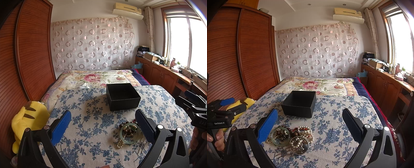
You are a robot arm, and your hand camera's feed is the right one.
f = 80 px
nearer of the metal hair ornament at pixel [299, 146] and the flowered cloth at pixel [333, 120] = metal hair ornament
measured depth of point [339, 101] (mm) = 389
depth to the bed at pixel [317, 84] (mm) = 1332
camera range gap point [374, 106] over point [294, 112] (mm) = 312
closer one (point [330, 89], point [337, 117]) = point [337, 117]
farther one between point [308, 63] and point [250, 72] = point [308, 63]
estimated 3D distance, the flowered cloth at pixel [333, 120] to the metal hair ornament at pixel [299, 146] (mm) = 162
